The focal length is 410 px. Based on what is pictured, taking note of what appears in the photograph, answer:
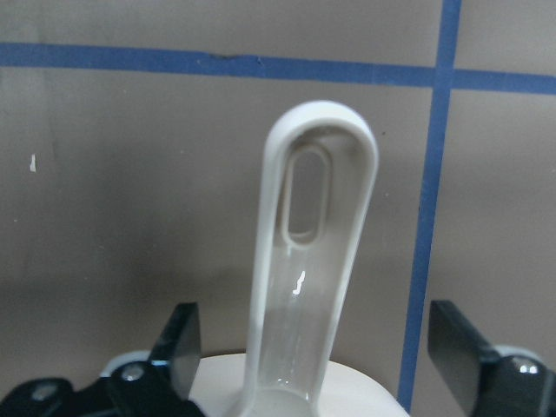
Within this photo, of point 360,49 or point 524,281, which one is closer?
point 360,49

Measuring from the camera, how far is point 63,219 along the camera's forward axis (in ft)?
0.647

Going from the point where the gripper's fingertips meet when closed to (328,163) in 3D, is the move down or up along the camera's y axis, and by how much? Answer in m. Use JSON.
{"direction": "up", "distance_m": 0.061}

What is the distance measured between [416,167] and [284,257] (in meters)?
0.084

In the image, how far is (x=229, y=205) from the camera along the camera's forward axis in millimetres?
206

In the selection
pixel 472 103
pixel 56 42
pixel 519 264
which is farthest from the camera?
pixel 519 264

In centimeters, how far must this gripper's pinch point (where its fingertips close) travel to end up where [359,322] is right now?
8.3

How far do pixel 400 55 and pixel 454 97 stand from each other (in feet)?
0.120

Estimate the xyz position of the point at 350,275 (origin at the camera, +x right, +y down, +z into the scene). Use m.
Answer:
(0.036, 0.038, 0.223)

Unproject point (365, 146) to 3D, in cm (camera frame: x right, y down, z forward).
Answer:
(4.0, -3.1, 20.4)

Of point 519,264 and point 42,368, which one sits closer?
point 42,368

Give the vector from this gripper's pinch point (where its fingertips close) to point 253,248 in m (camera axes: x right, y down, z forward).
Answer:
(-0.028, -0.017, 0.053)

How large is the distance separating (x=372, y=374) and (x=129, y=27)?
225 mm

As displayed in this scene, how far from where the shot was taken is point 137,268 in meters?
0.208

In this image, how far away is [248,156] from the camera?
201mm

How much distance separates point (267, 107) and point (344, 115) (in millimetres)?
38

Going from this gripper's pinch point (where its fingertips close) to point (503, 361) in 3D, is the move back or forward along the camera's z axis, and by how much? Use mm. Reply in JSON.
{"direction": "back", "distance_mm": 62}

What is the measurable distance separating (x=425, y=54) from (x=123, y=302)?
0.198m

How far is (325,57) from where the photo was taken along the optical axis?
19.5 centimetres

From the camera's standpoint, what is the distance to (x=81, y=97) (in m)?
0.186

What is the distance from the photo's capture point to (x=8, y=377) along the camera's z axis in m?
0.213

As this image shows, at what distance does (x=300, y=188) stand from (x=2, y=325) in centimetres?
16.7

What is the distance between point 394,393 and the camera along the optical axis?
0.806ft

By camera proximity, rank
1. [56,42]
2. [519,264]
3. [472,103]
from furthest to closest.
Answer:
[519,264]
[472,103]
[56,42]

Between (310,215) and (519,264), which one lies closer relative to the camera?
(310,215)

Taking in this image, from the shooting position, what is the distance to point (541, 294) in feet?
0.795

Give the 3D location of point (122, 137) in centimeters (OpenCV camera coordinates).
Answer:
(-7.7, -3.3, 19.2)
